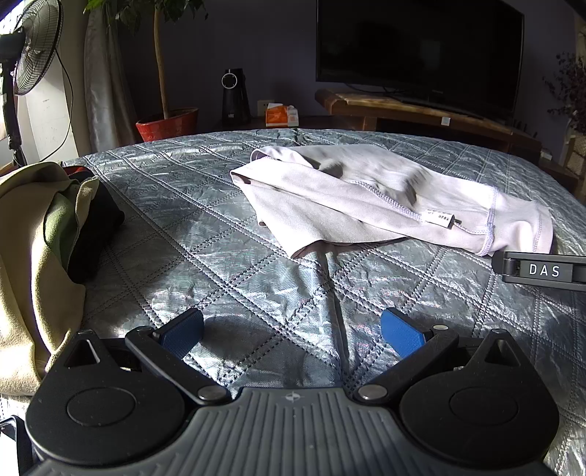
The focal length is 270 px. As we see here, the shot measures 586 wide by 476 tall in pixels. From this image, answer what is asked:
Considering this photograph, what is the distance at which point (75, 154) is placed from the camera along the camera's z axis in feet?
2.632

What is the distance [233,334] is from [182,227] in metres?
0.124

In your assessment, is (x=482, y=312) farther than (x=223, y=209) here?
No

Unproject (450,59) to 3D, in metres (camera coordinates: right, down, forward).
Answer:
(0.670, -0.795, 0.793)

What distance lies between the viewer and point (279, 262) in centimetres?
19.1

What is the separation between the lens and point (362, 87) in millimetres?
1073

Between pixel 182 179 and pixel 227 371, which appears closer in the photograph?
pixel 227 371

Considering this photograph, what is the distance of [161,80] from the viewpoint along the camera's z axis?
30.15 inches

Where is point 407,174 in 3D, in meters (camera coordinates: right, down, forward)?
(0.125, -0.080, 0.270)

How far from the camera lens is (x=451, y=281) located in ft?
0.568

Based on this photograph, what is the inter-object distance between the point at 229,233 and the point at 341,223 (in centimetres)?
9.1

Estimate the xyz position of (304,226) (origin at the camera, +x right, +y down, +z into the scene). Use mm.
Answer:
(10, -17, 202)

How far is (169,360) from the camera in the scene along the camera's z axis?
0.069 meters

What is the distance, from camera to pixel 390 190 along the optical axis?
228 millimetres

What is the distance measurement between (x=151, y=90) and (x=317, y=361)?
4.468 feet

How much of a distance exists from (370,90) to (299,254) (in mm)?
1173

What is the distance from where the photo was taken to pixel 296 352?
0.445 ft

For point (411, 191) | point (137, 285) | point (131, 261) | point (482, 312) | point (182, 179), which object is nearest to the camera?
point (482, 312)

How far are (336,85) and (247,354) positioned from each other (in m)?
1.298

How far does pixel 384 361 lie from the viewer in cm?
13.0

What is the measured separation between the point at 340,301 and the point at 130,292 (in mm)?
143

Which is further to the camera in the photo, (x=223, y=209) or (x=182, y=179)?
(x=182, y=179)

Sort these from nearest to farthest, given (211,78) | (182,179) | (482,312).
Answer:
(482,312) → (182,179) → (211,78)
